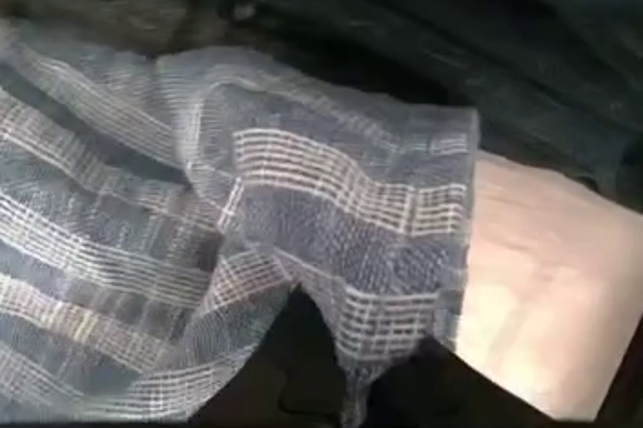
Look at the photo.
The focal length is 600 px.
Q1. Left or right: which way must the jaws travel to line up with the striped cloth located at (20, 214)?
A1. I'm going with left.

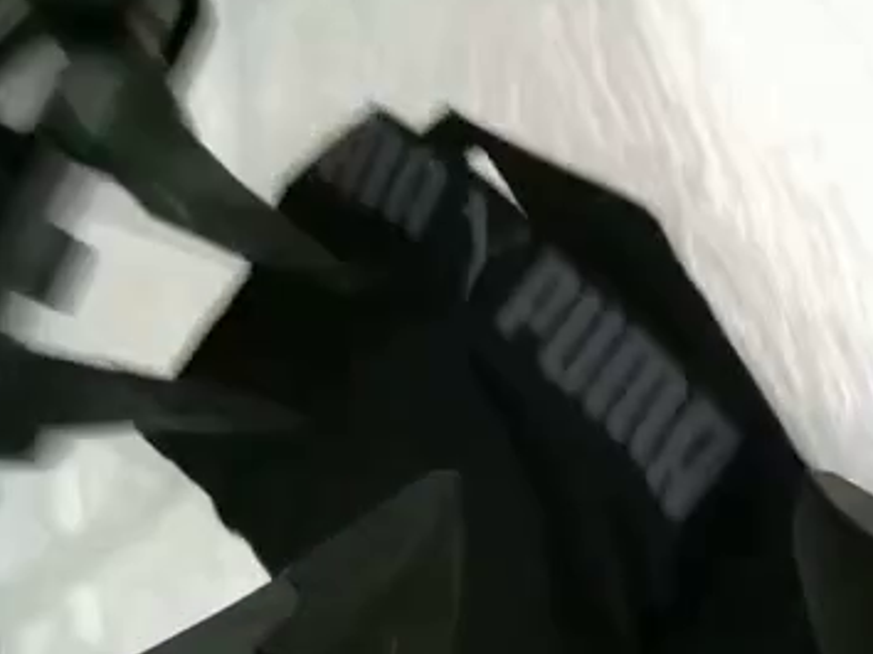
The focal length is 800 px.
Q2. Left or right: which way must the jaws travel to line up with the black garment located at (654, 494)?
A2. I'm going with right.

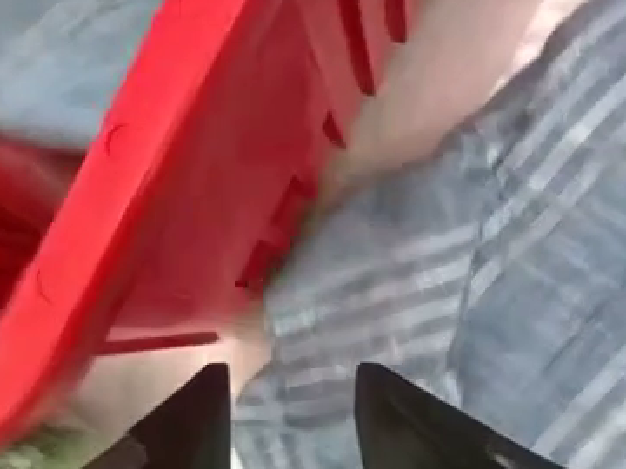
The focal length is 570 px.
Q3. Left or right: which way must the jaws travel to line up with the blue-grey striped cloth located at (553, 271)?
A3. I'm going with right.

